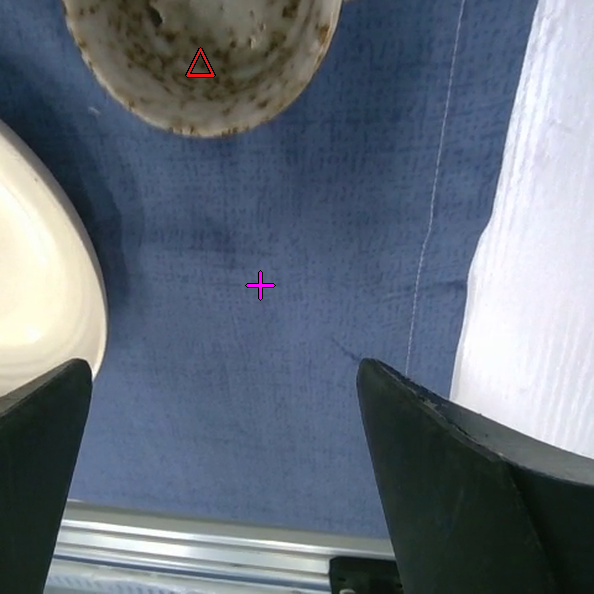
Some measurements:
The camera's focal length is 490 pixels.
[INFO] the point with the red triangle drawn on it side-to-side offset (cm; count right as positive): -0.8
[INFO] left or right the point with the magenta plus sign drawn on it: right
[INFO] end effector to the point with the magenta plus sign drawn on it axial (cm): 5.9
